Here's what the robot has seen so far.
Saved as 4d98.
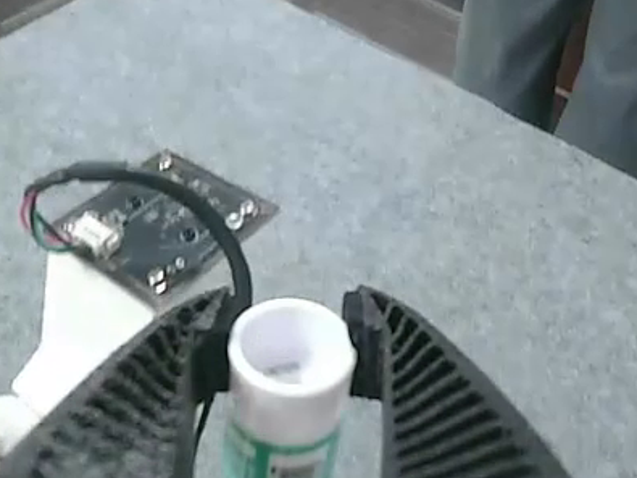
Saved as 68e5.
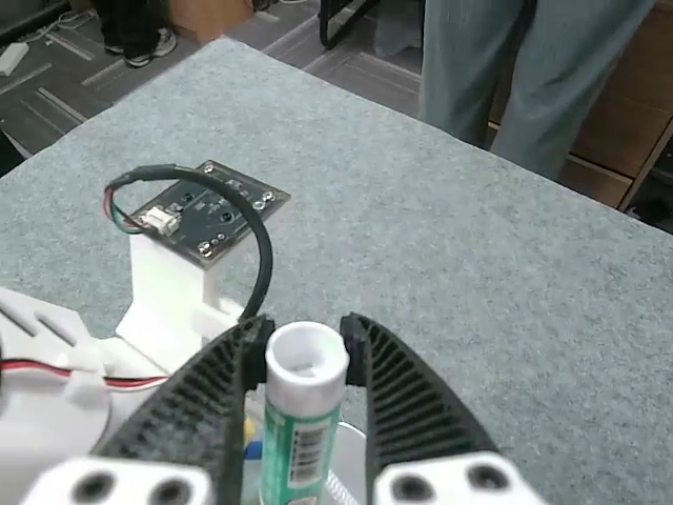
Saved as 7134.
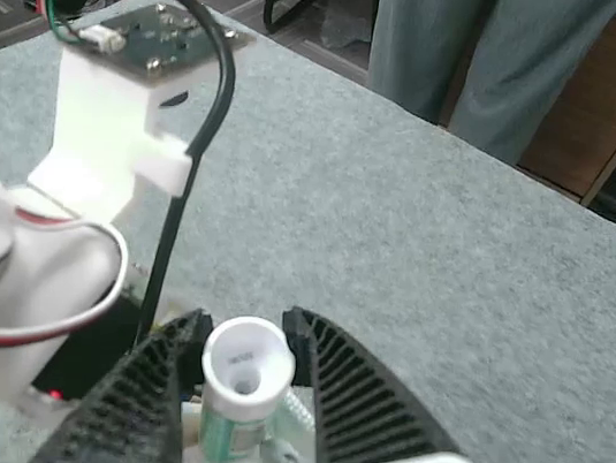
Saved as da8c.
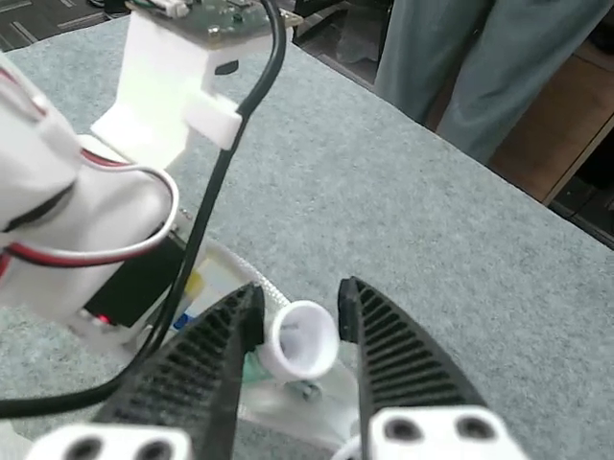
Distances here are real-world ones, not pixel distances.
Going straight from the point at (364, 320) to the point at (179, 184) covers 0.36 m.
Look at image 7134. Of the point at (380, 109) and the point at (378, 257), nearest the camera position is the point at (378, 257).
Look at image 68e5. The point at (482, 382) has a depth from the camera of 0.38 m.
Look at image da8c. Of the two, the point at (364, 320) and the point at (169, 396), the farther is the point at (364, 320).
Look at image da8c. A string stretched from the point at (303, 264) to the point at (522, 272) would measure 0.22 m.
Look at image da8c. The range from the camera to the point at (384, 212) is 0.45 m.
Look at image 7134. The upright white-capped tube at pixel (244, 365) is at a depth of 0.12 m.
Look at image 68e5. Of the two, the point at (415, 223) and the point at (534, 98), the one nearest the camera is the point at (415, 223).
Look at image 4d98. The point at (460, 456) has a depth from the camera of 0.09 m.
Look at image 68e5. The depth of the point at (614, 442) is 0.35 m.
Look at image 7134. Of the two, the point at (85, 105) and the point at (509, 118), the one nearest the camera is the point at (85, 105).
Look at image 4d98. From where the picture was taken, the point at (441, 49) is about 1.53 m away.
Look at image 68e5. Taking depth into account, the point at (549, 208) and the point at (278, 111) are 0.33 m apart.
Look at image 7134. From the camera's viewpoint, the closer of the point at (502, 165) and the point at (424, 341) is the point at (424, 341).
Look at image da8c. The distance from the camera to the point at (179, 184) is 0.44 m.
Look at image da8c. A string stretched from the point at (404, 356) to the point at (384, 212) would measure 0.36 m.
